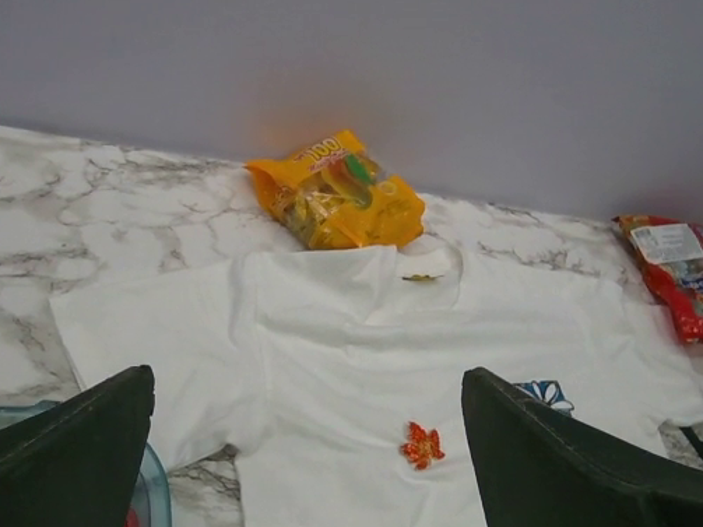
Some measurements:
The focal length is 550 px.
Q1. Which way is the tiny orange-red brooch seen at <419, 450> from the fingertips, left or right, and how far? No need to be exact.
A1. right 9 cm

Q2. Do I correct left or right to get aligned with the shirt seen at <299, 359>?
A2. left

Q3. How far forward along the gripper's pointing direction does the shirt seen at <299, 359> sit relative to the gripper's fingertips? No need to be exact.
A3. 23 cm

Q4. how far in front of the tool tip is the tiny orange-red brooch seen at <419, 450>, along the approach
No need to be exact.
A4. 15 cm

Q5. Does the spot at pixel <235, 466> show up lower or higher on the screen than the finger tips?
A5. lower

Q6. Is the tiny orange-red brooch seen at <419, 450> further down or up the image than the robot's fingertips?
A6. down

